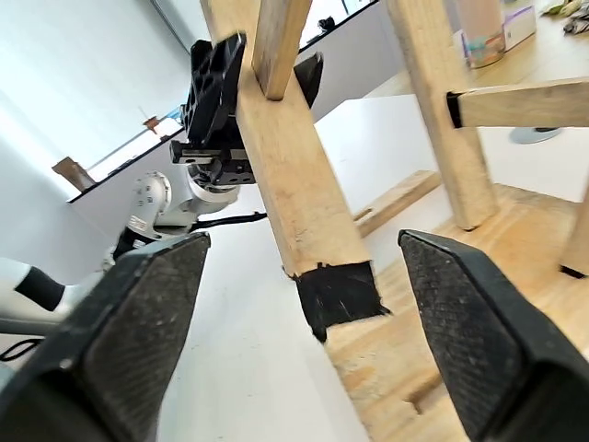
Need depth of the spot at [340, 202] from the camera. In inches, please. roughly 5.7 inches
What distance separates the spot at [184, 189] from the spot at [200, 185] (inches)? roughly 0.9 inches
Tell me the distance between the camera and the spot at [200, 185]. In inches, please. roughly 10.9 inches
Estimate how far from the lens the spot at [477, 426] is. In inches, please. roughly 2.4 inches
